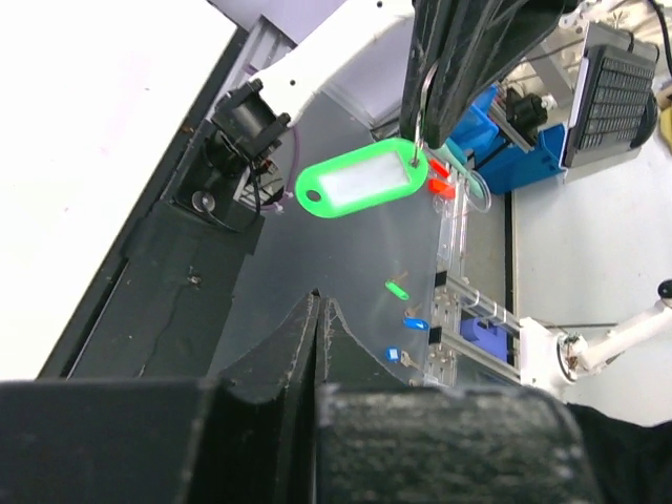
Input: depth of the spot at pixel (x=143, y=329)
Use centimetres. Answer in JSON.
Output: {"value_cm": 45.8}
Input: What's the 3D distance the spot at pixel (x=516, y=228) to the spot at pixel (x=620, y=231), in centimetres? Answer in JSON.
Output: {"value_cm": 61.6}
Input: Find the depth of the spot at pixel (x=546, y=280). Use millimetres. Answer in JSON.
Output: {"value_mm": 2291}
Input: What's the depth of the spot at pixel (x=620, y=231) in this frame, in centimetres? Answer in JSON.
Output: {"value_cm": 209.5}
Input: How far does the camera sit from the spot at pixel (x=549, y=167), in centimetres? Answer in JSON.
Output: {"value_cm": 245.2}
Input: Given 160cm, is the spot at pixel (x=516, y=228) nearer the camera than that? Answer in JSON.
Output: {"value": false}
